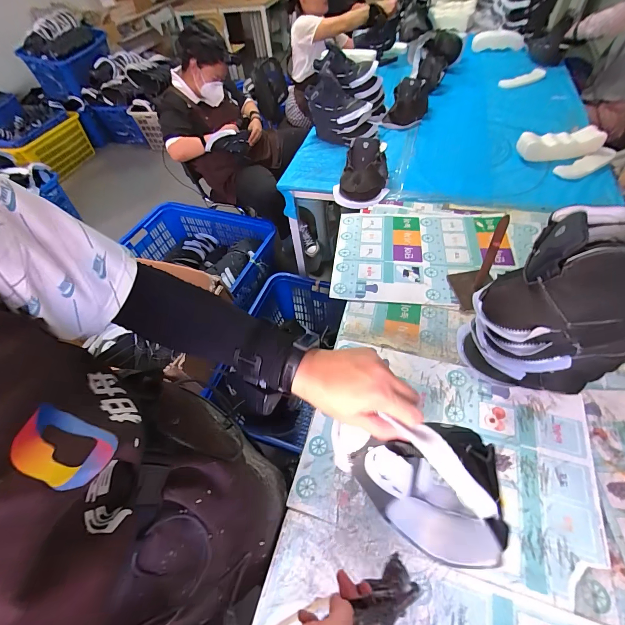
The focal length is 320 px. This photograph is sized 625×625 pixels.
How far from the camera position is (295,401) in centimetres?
139.5

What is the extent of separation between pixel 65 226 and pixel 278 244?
1766 mm

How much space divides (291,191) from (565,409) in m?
1.129

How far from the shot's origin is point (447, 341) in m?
0.800

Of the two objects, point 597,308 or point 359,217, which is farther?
point 359,217

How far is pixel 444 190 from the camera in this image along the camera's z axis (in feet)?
4.000

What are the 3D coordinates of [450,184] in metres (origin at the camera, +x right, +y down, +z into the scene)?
(0.556, -0.515, 1.282)

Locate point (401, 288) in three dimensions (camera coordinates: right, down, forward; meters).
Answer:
(0.256, -0.070, 0.916)

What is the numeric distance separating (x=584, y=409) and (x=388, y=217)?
0.756m

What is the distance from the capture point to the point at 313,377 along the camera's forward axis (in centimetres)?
35.0

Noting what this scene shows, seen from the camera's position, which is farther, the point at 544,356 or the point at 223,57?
the point at 223,57

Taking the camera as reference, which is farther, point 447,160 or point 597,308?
point 447,160

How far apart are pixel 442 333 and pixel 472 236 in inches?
16.25

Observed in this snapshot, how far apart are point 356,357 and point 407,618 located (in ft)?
1.530

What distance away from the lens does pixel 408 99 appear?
4.825ft

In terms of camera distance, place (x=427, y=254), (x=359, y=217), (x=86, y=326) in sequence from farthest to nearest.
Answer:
1. (x=359, y=217)
2. (x=427, y=254)
3. (x=86, y=326)

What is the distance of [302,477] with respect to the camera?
0.632m

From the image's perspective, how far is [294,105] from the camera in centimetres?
214.9

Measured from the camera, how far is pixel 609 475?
59.5 cm

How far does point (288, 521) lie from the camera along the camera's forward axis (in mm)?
593

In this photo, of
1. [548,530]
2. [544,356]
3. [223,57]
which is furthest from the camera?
[223,57]

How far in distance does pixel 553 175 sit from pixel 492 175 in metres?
0.206

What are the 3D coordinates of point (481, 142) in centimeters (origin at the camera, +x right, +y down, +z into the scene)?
(76.5, -77.0, 144.3)
